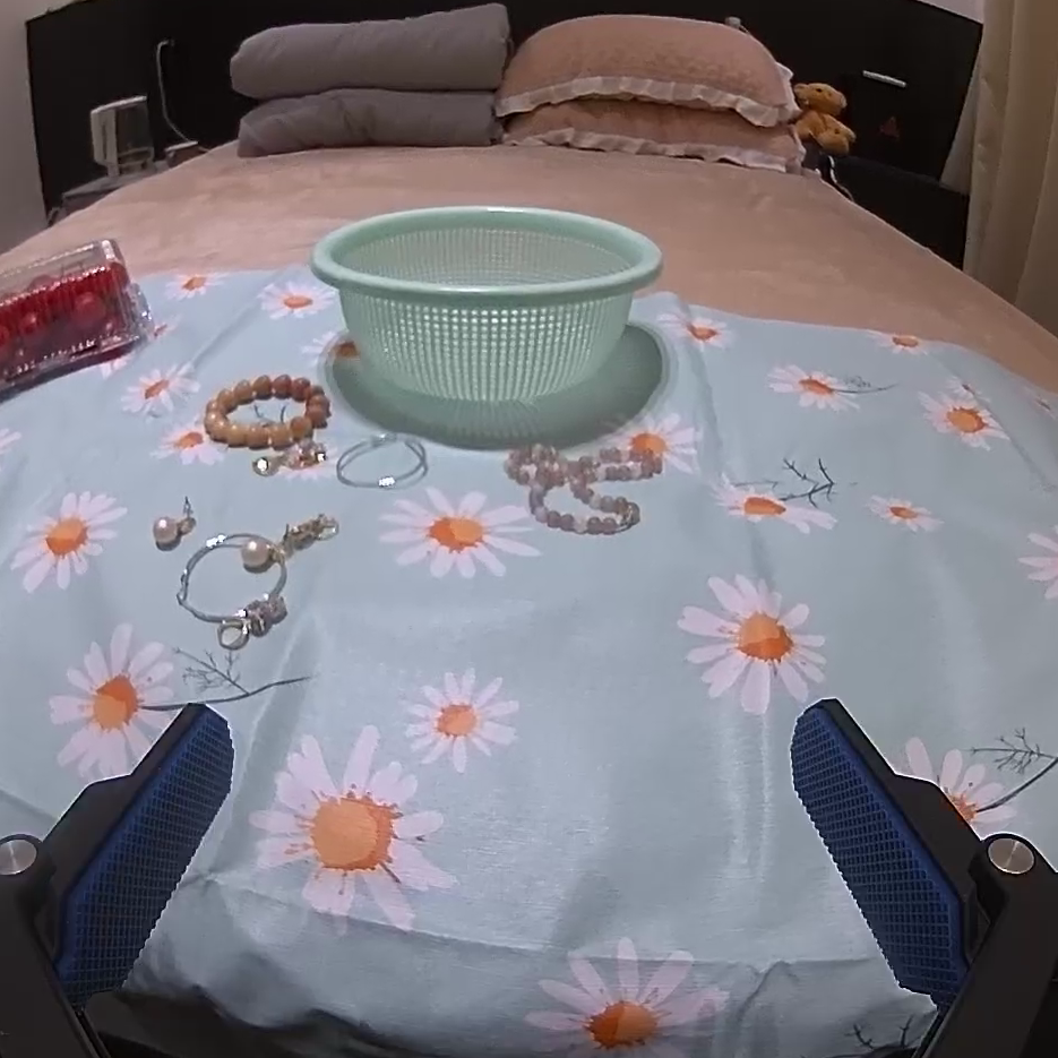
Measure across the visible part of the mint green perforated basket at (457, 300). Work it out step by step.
Actual span ≈ 15.3 cm
Edge pixels: (342, 304), (629, 304)
Span in the image = 629 − 342 = 287 px
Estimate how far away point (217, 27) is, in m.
1.563
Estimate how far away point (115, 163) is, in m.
1.556
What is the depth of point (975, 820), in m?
0.181
